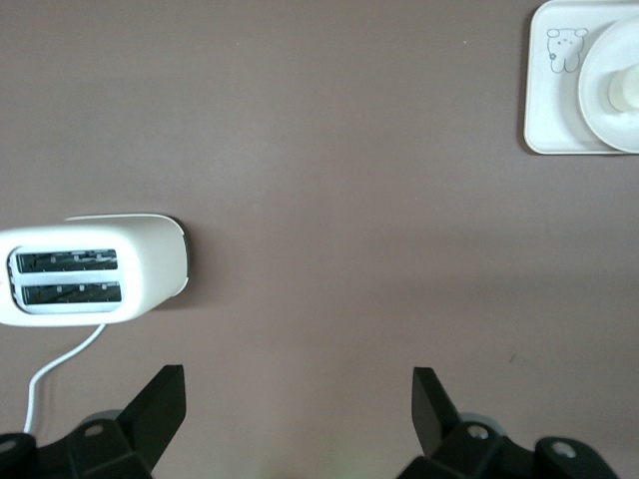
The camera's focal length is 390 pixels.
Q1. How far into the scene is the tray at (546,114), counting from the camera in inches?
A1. 23.2 inches

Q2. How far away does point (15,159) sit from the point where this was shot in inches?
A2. 24.5 inches

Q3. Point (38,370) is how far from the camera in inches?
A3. 26.4 inches

